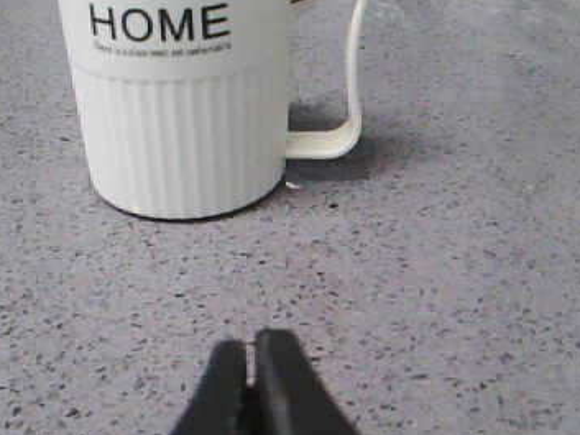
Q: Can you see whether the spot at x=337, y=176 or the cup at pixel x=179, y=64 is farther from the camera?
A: The spot at x=337, y=176
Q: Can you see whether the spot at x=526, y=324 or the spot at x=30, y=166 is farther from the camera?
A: The spot at x=30, y=166
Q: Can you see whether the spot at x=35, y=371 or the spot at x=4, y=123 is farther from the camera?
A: The spot at x=4, y=123
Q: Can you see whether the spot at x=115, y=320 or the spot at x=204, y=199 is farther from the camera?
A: The spot at x=204, y=199
